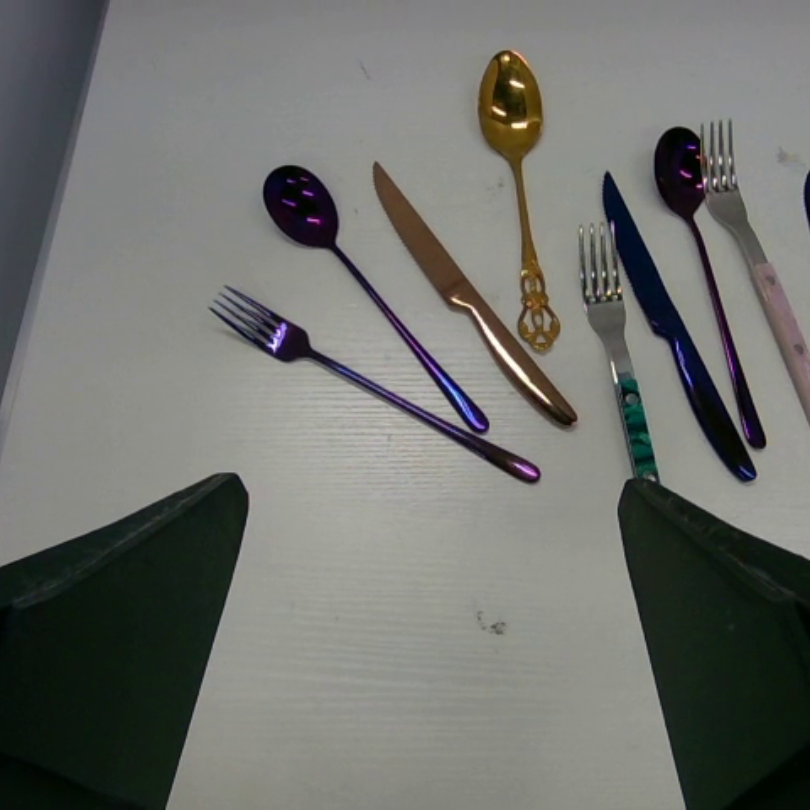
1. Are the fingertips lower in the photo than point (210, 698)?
no
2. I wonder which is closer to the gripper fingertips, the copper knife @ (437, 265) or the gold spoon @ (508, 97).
the copper knife
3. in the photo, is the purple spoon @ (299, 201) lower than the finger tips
no
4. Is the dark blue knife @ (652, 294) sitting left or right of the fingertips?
right
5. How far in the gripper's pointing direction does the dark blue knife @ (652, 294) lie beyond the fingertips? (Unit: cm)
~23.0 cm
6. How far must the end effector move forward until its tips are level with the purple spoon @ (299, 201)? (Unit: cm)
~27.3 cm
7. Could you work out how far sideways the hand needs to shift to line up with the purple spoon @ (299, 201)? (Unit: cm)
left 9.1 cm
